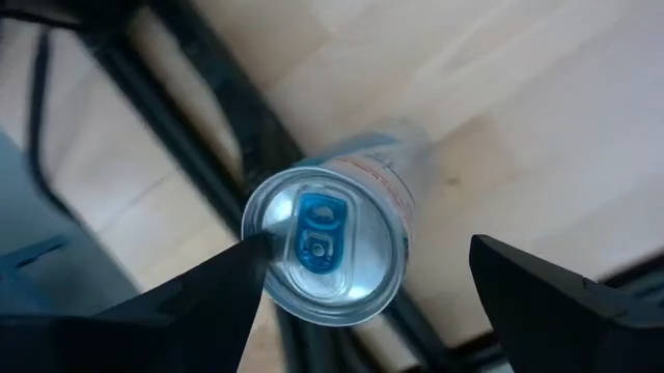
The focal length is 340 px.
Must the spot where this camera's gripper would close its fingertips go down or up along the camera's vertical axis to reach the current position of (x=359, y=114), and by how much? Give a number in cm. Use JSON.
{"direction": "up", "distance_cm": 6.8}

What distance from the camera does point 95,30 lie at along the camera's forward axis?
0.673ft

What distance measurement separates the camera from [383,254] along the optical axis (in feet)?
0.338

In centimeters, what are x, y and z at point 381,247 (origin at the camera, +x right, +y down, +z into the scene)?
(1.4, 1.7, 10.3)

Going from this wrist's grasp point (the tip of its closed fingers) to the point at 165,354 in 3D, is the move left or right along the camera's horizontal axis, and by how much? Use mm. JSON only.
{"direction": "left", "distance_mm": 38}

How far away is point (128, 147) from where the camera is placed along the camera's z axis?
0.240m

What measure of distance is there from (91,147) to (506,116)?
0.945ft

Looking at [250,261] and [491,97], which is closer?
[250,261]

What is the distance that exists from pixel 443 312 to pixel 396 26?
0.197 m

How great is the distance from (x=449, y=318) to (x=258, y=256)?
0.199 meters

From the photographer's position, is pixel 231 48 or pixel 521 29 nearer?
pixel 521 29

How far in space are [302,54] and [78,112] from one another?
0.567ft

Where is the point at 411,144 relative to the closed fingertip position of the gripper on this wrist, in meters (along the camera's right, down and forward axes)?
(0.039, -0.048, 0.105)

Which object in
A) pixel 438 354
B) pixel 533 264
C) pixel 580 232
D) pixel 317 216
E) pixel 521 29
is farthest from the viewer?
pixel 438 354

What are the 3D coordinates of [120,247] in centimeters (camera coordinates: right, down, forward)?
(-17.4, 4.6, 27.1)

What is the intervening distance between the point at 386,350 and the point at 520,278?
0.664 ft

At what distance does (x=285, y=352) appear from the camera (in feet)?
0.865

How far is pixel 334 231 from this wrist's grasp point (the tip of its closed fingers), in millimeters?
14

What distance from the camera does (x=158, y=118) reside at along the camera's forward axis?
0.224 meters

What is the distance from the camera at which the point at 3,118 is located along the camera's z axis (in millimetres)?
262

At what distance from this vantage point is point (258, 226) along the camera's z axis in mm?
110

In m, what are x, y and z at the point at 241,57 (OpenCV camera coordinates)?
(-0.061, -0.086, 0.218)

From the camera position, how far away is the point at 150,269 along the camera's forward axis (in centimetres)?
27.1

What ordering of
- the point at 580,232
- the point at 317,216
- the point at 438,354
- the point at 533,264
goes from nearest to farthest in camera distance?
the point at 533,264, the point at 317,216, the point at 580,232, the point at 438,354

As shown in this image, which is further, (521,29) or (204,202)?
(204,202)

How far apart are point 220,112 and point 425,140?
0.138 meters

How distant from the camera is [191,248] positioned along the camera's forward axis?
0.258m
